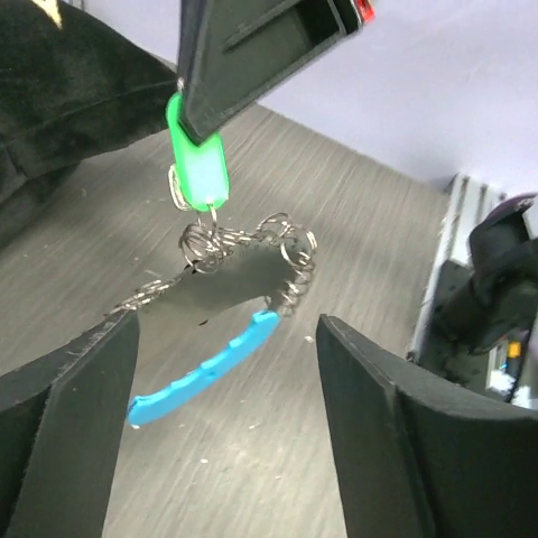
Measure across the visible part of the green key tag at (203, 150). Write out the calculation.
True size ≈ 2.1 cm
Endpoints: (174, 155), (222, 147)
Apparent size = √((222 − 174)² + (155 − 147)²) = 49 px
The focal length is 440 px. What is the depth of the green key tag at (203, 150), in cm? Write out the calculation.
Depth = focal length × true size / apparent size = 440 × 2.1 / 49 = 18.9 cm
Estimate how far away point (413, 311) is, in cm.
49.4
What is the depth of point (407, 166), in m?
0.721
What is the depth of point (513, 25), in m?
0.538
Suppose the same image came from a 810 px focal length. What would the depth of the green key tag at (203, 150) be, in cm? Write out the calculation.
Depth = focal length × true size / apparent size = 810 × 2.1 / 49 = 34.7 cm
